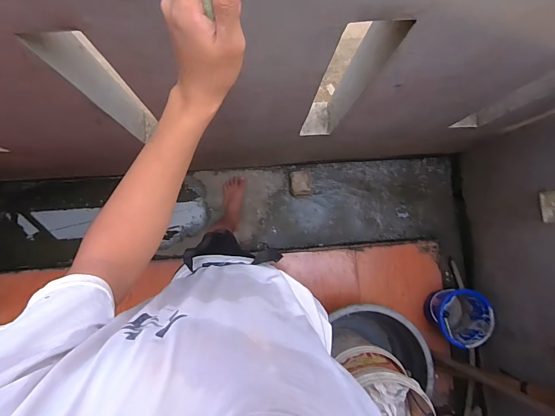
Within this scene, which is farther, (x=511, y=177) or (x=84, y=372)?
(x=511, y=177)

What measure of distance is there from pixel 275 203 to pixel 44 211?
45.90 inches

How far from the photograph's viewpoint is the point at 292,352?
1.159ft

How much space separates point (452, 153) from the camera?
1.684 m

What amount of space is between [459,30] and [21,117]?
115.1 centimetres

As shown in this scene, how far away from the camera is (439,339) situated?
62.44 inches

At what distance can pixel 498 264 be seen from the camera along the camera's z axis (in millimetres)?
1457

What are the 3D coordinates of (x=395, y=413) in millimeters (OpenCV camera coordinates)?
(378, 658, 1106)

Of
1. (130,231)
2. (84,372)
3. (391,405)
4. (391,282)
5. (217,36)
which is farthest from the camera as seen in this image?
(391,282)

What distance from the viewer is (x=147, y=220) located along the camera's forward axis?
15.18 inches

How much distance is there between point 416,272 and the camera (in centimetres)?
162.0

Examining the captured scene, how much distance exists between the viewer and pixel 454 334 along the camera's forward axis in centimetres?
156.6

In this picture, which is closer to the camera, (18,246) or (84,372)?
(84,372)

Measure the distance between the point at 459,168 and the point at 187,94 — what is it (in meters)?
1.646

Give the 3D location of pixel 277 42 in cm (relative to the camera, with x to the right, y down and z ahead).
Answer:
(-0.1, -26.4, 55.2)

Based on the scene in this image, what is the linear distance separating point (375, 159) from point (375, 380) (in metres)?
0.908

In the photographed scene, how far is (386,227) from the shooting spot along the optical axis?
1706 millimetres

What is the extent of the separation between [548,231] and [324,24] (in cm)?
115.9

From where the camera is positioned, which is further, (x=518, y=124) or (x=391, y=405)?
(x=518, y=124)

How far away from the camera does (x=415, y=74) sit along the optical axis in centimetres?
73.2

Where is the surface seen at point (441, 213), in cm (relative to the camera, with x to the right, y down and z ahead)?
(80.6, 2.8, 170.2)

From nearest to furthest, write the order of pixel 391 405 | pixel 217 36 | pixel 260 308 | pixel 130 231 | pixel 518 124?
1. pixel 217 36
2. pixel 130 231
3. pixel 260 308
4. pixel 391 405
5. pixel 518 124

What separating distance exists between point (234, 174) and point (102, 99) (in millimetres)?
877
